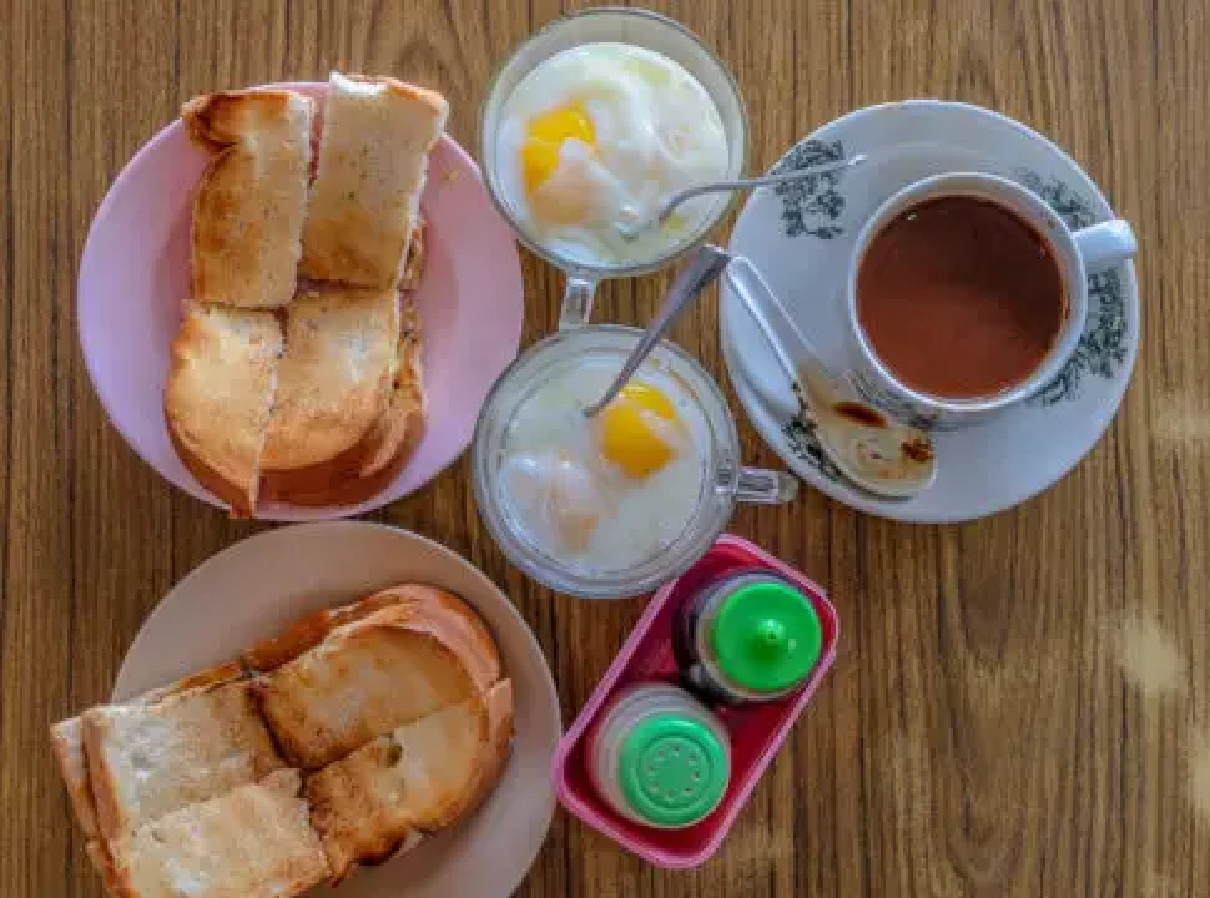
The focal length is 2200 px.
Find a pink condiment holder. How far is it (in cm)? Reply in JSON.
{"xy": [737, 719], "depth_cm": 78.6}
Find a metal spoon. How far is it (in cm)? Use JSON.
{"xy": [839, 405], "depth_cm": 77.9}
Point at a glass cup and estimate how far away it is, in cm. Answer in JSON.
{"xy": [709, 452], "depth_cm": 75.7}
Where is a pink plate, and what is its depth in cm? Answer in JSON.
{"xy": [158, 288], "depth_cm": 81.0}
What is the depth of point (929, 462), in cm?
77.6
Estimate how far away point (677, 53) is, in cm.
77.4
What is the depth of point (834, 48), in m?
0.829
